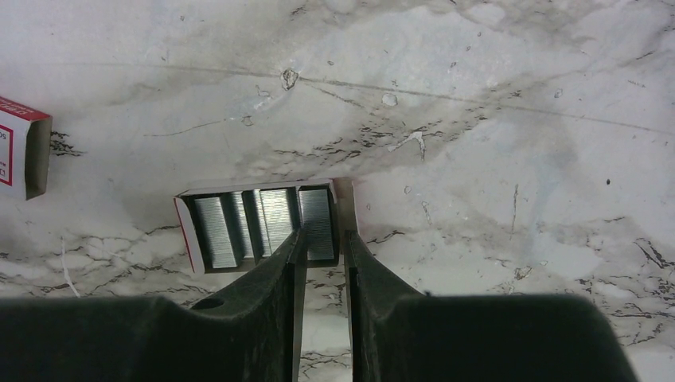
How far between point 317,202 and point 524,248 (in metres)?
0.097

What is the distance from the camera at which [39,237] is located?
0.564 ft

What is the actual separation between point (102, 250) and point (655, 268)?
26.6 centimetres

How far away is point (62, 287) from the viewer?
0.596 ft

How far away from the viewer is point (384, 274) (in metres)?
0.094

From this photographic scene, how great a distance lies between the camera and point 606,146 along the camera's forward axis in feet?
0.461

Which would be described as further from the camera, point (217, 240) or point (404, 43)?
point (217, 240)

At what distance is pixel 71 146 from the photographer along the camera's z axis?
6.09 inches

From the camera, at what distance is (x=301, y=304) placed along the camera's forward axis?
0.119 metres

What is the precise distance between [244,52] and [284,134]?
0.036 meters

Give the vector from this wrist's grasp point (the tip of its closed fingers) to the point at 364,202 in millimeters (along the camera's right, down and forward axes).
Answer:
(16, -15, 6)

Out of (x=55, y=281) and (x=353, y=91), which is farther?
(x=55, y=281)

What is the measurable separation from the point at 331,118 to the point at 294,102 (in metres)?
0.017

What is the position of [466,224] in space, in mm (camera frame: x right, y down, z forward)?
(57, 14, 156)

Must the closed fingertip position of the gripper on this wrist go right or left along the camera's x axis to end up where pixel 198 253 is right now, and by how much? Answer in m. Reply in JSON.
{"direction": "left", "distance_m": 0.060}

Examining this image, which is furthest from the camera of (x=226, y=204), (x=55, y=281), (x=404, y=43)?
(x=55, y=281)

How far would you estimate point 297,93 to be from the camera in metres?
0.141

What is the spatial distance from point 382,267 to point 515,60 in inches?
3.81

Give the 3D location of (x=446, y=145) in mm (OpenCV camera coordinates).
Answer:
(45, -20, 145)

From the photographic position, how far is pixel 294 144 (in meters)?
0.148

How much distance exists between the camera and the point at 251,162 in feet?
0.500

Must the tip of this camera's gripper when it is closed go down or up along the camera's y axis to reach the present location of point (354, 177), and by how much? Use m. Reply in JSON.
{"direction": "up", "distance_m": 0.026}

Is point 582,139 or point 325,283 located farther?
point 325,283

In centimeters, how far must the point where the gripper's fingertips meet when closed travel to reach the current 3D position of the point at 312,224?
1.0

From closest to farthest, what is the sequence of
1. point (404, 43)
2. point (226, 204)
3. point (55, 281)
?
point (404, 43) < point (226, 204) < point (55, 281)

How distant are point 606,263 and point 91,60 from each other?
24.3 centimetres

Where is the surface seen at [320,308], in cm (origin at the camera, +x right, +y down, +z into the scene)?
(-1.0, 5.9, 17.6)
